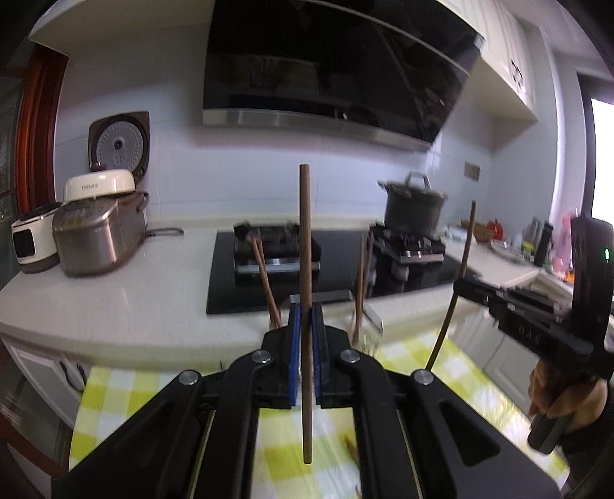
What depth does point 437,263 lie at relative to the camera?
0.695 m

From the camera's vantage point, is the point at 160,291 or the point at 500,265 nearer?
the point at 160,291

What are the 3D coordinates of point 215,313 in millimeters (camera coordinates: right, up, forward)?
(-159, -107, 384)

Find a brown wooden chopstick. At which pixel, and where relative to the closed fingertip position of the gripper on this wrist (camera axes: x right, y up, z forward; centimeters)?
(305,269), offset (0.0, 2.5, 1.1)

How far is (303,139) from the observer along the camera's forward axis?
2.646 ft

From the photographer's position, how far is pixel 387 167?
3.125ft

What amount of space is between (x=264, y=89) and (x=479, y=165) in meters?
1.316

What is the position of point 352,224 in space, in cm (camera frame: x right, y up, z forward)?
(19.4, 11.8, 97.2)

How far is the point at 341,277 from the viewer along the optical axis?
555 millimetres

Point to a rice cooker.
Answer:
[100, 234]

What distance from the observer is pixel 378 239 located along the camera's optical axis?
770 mm

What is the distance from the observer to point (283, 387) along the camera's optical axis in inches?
2.75

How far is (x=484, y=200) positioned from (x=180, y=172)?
5.671 feet

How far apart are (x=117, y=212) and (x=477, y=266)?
3.722 feet

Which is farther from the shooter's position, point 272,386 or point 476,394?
point 476,394

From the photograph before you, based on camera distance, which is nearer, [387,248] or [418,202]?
[418,202]

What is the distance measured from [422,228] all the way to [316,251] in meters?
0.349

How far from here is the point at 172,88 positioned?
0.580 metres

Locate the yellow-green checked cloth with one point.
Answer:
[115, 399]

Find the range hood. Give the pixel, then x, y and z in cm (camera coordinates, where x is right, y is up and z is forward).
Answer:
(326,69), at (6.1, 54.3, 54.9)

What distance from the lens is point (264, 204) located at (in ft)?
2.845
